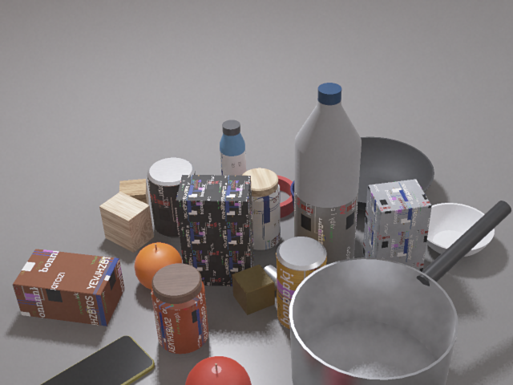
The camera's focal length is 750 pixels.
The can located at (166, 192) lies at roughly 1148 mm from the camera.
distance from the bottle located at (232, 149) to the spot at pixel (159, 188) is roughly 165 mm
Between the can located at (166, 192) and the jar located at (179, 308), the distance is 245 mm.
Of the bottle located at (232, 149) and the jar located at (179, 308), the lower depth value goes to the jar.
Looking through the camera, the spot at pixel (128, 181) is about 1259 mm away.
From the viewpoint of this photo, the spot at pixel (114, 191) is 1311 mm away.
In camera coordinates, the spot at pixel (343, 360) has a depth of 990 mm.
